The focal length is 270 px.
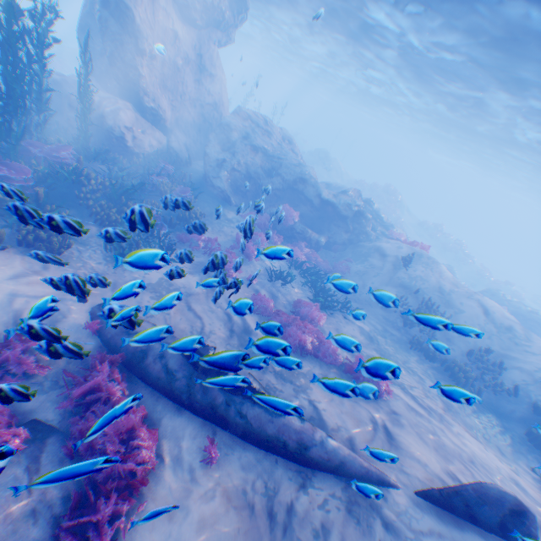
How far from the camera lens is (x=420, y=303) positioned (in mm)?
13617

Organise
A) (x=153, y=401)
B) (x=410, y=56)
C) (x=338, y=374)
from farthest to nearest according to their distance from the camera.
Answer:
(x=410, y=56) > (x=338, y=374) > (x=153, y=401)

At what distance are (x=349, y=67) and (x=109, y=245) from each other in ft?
99.2

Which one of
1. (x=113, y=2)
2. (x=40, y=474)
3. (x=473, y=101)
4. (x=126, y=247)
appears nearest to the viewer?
(x=40, y=474)

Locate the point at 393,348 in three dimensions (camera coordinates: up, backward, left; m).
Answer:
(-3.42, -11.83, -5.38)

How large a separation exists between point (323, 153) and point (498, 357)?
3099 cm

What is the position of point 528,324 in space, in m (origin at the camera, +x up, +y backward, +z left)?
(-3.93, -19.78, -18.88)

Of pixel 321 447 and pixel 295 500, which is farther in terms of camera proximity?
pixel 321 447

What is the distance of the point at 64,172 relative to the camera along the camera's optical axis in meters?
9.37

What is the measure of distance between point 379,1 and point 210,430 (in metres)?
19.9

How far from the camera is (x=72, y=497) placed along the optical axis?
4371mm

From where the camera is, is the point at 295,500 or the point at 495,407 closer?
the point at 295,500

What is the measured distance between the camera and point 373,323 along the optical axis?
1339 centimetres

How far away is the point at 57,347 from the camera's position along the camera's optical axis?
4.10m

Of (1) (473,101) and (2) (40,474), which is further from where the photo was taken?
(1) (473,101)

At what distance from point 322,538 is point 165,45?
842 inches

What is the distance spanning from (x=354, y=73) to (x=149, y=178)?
89.1 ft

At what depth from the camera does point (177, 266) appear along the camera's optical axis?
16.8 feet

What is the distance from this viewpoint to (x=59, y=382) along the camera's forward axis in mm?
5793

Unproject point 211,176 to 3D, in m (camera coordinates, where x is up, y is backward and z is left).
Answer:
(5.55, -15.91, 3.46)

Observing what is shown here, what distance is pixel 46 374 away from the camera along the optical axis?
5645 mm

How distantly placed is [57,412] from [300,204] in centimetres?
1517

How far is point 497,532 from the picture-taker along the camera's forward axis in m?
4.86
